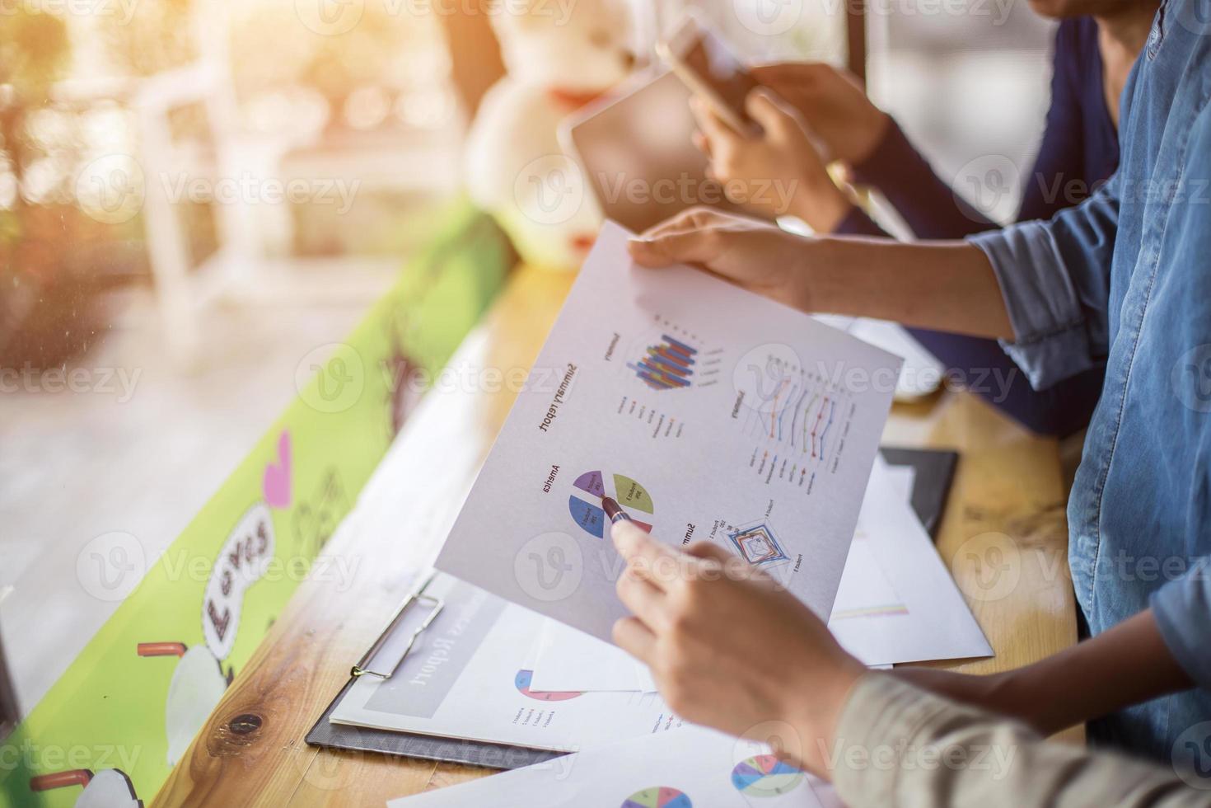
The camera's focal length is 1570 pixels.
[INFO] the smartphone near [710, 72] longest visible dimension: 0.12 m
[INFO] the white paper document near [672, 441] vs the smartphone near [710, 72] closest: The white paper document
